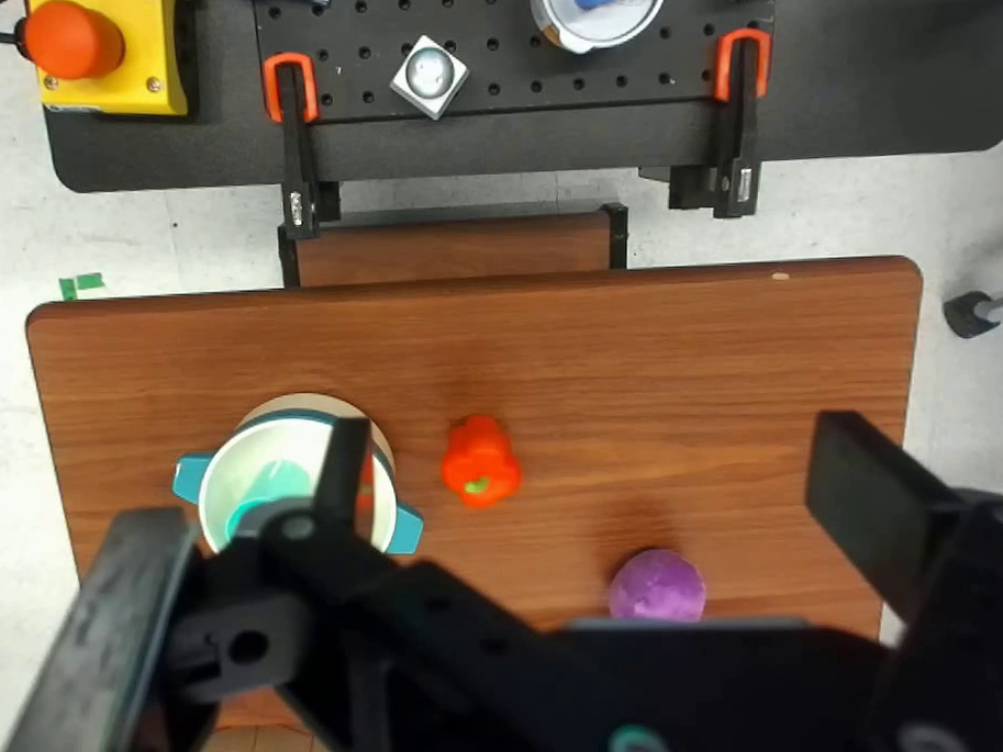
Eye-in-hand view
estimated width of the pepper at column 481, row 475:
50 mm
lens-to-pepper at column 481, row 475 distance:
506 mm
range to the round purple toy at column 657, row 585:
553 mm
